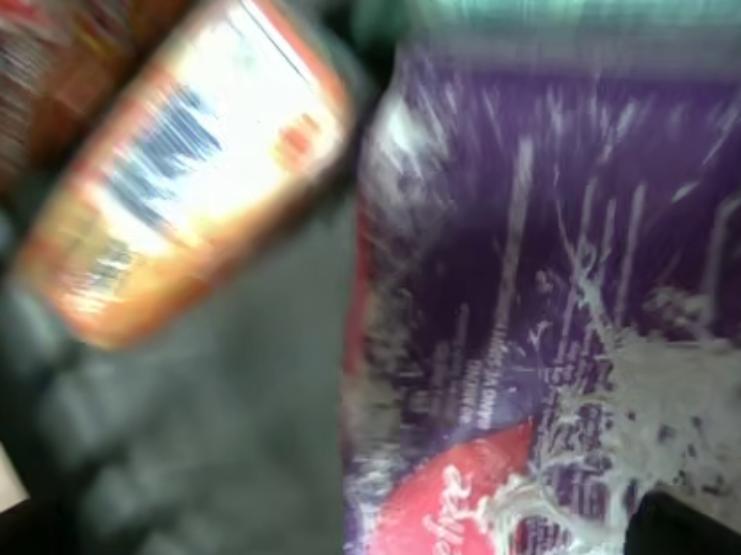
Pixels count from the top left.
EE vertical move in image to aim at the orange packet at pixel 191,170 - Up
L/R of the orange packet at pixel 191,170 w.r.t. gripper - Left
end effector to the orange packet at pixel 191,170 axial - 3cm
